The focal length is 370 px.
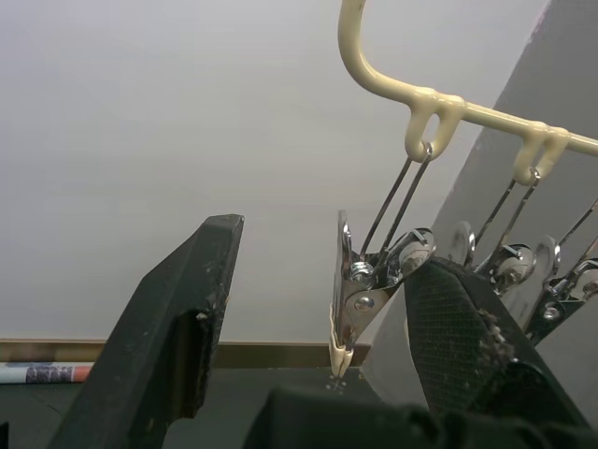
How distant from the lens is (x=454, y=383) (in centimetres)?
7.2

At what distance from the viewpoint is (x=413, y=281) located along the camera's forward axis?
0.093 m

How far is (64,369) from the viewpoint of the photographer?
0.853 m

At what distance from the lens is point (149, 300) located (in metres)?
0.065

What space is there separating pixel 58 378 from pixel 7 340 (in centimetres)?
14.0

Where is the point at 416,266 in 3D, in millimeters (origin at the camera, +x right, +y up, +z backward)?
(30, -11, -94)

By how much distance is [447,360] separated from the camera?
75 millimetres

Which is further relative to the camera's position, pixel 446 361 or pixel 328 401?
pixel 446 361

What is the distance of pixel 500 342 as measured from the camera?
0.064m

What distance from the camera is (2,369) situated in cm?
81.9

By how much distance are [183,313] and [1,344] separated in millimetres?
1015

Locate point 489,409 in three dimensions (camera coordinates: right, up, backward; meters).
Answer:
(0.034, -0.033, -0.064)

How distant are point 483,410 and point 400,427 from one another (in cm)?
2.5

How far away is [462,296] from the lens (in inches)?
2.96

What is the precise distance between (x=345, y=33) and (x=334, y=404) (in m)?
0.107

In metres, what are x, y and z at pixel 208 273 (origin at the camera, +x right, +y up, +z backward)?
(-0.017, -0.010, -0.070)

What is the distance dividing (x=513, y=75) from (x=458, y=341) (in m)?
0.930

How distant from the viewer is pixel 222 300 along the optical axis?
0.228ft

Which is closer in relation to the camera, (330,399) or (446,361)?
(330,399)

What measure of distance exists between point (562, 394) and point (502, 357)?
1.1 centimetres
